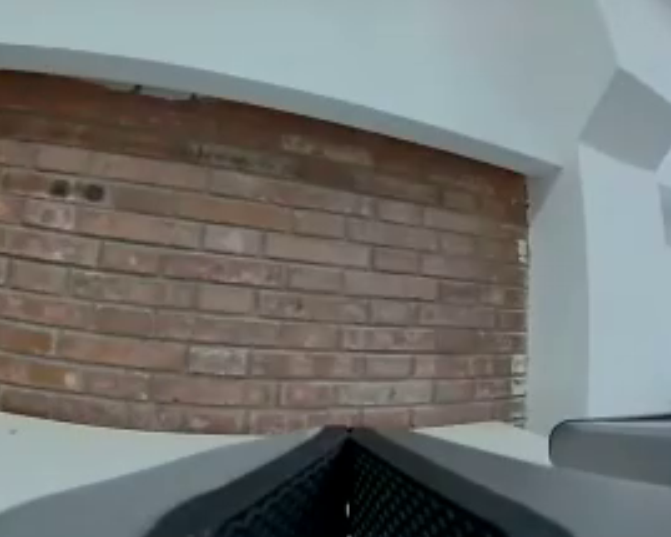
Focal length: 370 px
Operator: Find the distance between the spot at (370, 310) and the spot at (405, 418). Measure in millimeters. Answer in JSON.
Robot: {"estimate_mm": 246}
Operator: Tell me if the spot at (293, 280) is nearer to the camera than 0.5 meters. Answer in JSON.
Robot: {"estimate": false}
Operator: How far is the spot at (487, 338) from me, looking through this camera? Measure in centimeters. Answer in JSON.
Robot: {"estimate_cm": 86.3}
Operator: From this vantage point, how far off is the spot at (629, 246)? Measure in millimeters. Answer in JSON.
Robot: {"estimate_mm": 802}
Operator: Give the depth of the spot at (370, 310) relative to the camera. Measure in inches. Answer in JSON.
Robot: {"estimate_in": 30.5}
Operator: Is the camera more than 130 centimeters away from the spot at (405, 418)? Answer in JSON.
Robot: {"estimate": false}
